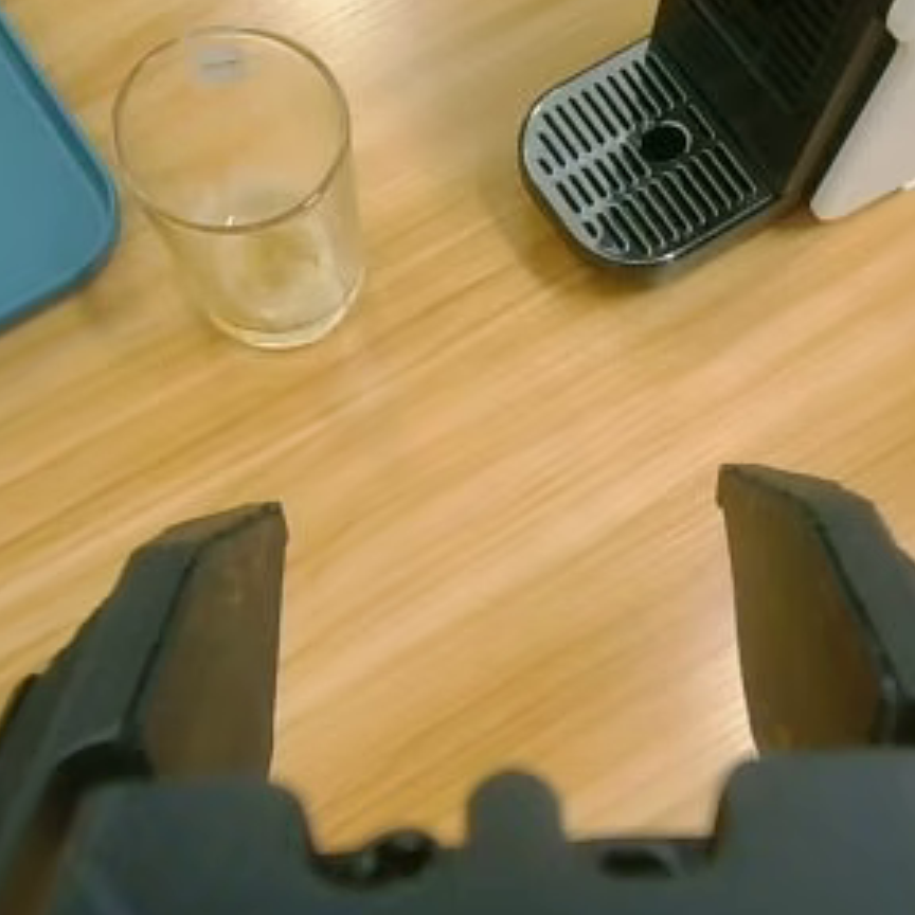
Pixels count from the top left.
> How far should the jaws open to grab the grate at (630, 163)?
1. 7.1 cm 2. 14.3 cm
1.
